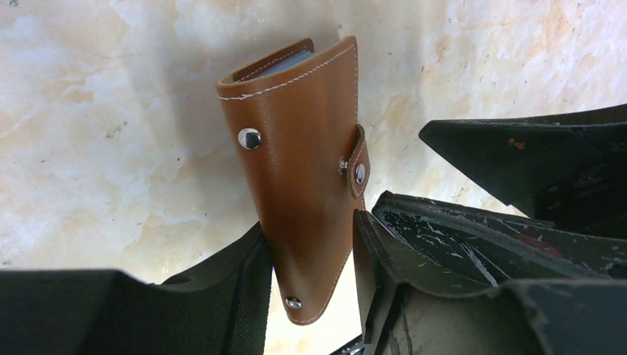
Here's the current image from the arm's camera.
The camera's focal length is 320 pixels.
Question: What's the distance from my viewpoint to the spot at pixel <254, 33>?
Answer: Its depth is about 13.2 cm.

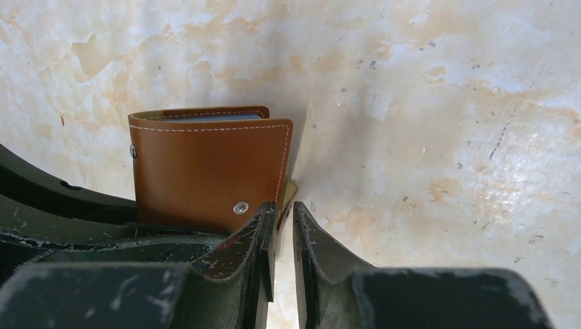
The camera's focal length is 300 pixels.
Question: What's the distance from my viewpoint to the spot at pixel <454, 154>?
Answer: Its depth is about 14.7 cm.

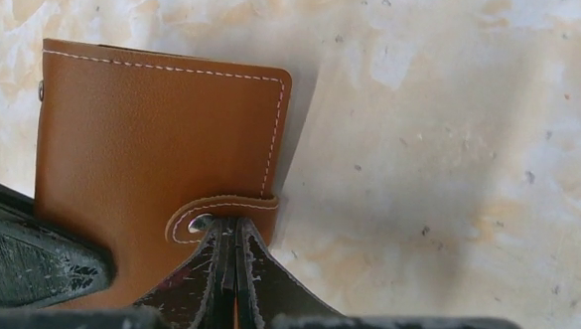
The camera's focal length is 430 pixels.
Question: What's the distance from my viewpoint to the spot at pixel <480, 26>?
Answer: Its depth is about 12.7 cm.

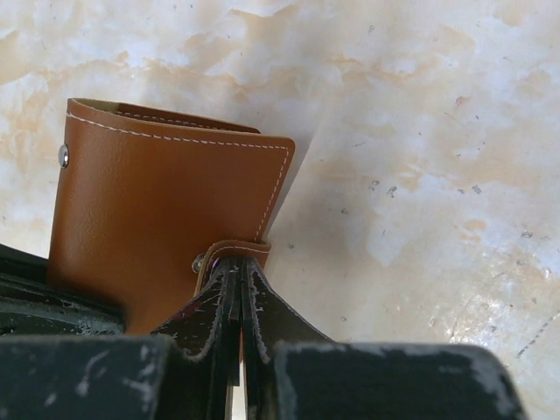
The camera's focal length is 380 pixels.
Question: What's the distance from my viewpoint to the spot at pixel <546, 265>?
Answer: Its depth is about 13.7 cm.

